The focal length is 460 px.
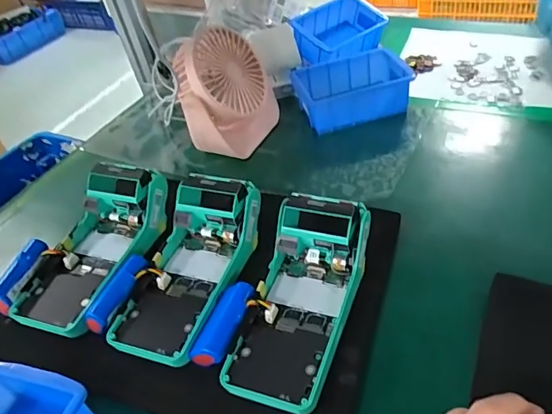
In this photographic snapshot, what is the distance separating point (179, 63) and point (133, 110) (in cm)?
22.1

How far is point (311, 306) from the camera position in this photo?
38.4 centimetres

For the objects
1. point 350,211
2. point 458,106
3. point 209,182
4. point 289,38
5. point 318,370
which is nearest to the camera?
point 318,370

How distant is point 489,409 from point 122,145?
0.52 m

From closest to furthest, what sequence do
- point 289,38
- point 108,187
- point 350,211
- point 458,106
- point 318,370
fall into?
point 318,370
point 350,211
point 108,187
point 458,106
point 289,38

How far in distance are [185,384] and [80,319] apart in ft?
0.35

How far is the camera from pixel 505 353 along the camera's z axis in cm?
33.4

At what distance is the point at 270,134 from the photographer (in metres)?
0.60

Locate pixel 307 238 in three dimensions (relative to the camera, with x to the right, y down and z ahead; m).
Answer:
(0.028, 0.027, 0.394)

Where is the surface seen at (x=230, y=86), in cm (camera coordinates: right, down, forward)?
(-5.1, -14.0, 53.7)

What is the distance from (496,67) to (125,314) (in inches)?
23.80

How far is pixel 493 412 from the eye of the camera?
10.06 inches

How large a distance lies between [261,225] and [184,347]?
5.49 inches

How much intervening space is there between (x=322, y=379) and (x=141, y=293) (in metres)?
0.18

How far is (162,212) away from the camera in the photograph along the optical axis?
0.48 meters

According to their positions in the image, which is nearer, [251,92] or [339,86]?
[251,92]

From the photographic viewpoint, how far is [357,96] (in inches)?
22.36

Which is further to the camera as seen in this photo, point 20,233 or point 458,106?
point 458,106

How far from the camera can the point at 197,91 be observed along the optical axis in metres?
0.51

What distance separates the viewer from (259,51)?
25.32 inches

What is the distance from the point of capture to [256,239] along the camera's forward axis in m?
0.45

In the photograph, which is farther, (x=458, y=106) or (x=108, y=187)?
(x=458, y=106)

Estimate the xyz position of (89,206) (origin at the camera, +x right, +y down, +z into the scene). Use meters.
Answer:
(-0.183, 0.000, 0.469)
